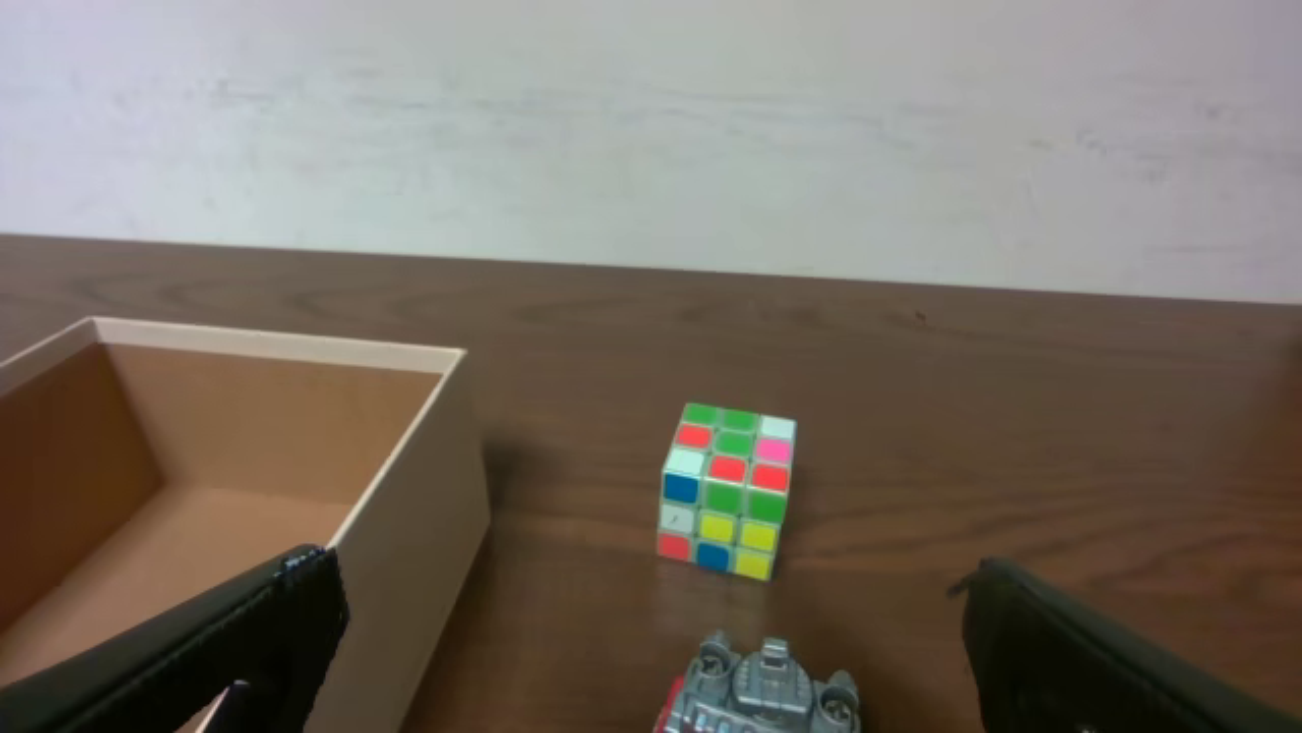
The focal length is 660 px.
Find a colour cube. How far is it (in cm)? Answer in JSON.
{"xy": [725, 477], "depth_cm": 28.4}
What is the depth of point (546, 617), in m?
0.29
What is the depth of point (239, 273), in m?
0.59
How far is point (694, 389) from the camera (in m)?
0.45
